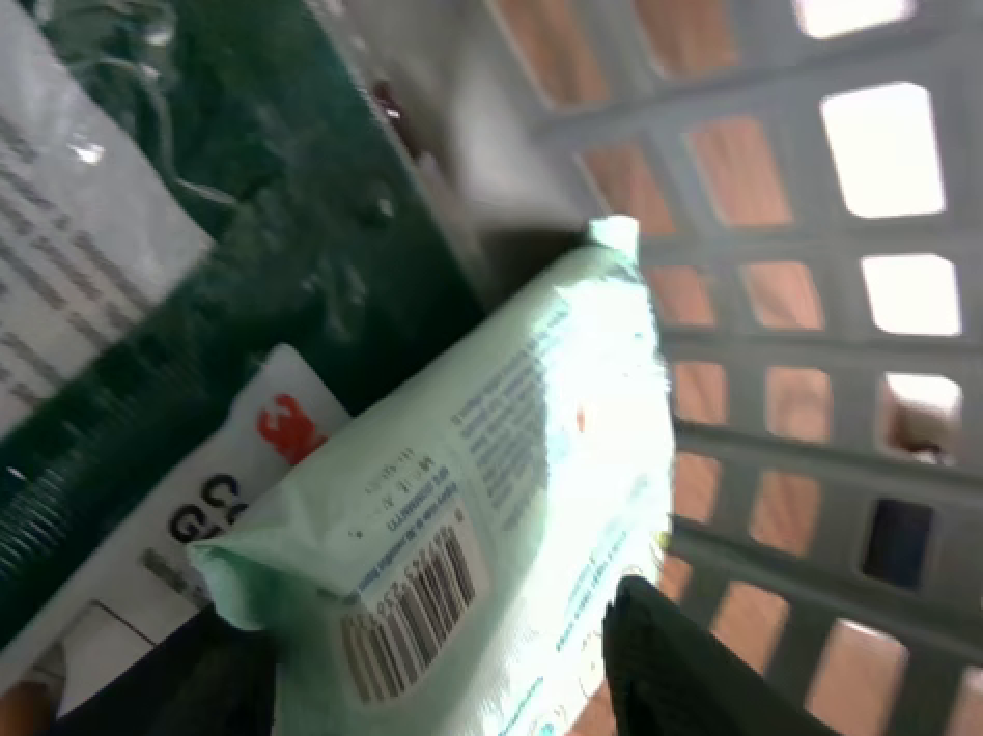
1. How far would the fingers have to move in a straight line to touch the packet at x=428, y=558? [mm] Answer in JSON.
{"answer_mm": 10}
